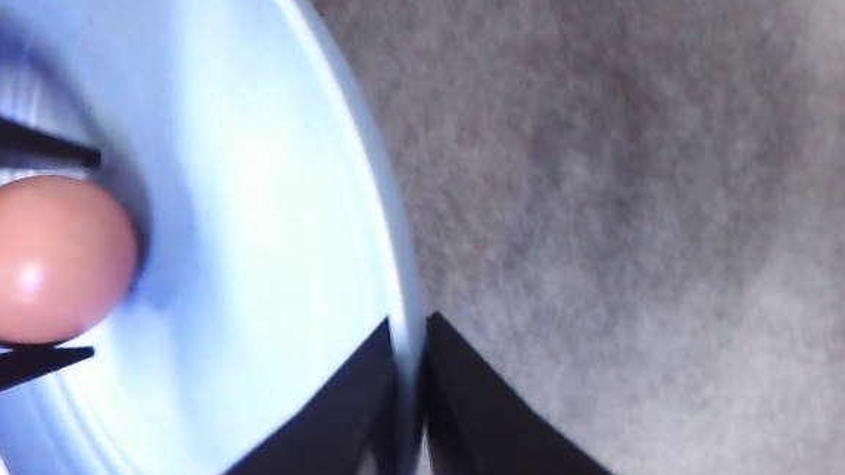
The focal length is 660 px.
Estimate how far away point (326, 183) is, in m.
0.136
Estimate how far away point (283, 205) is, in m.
0.151
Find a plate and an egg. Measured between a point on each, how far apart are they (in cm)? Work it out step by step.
Plate: pixel (109, 12), depth ~ 17.1 cm
Egg: pixel (37, 262), depth ~ 16.6 cm
Offset across the image ~ 6.5 cm
Depth offset = 17.1 - 16.6 = 0.5 cm
Total distance = sqrt(offset across the image**2 + depth offset**2) = sqrt(6.5**2 + 0.5**2) = 6.5 cm
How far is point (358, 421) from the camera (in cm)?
8.2
